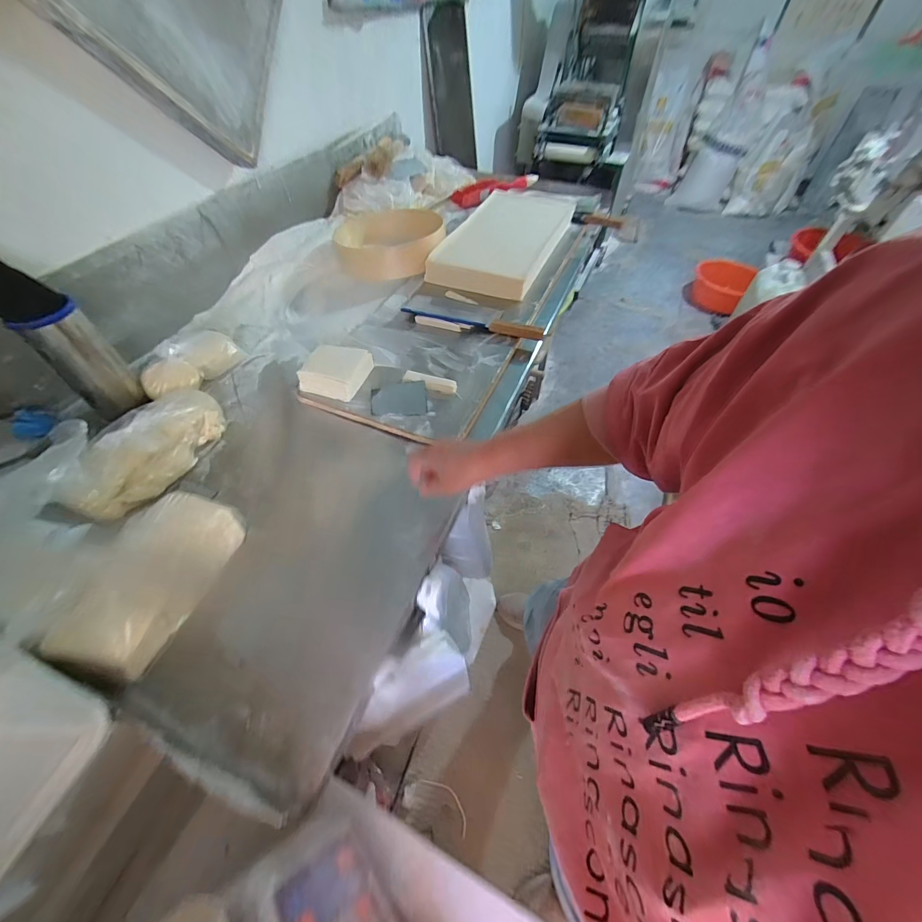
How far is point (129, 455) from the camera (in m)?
0.600
